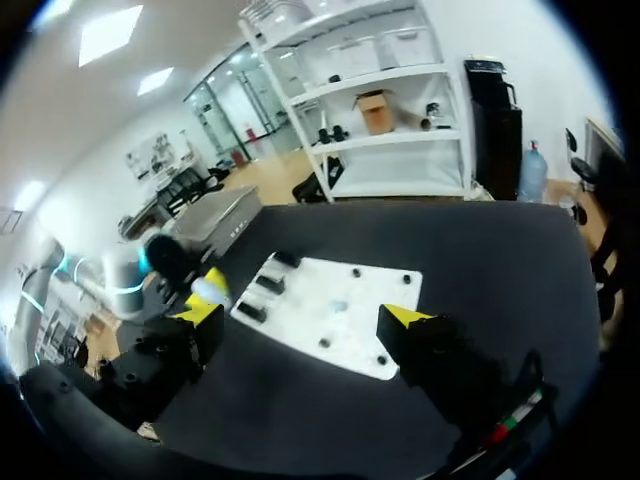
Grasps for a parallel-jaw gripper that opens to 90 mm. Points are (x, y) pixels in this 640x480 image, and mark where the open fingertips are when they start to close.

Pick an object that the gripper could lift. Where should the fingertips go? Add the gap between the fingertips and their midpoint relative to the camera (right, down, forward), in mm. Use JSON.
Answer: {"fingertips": [[251, 326], [262, 307]], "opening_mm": 40, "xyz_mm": [-85, 140, 328]}

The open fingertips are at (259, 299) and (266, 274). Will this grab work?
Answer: Yes

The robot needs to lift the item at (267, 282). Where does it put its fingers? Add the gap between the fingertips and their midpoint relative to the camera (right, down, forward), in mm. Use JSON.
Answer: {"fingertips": [[268, 305], [284, 273]], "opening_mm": 67, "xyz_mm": [-53, 96, 353]}

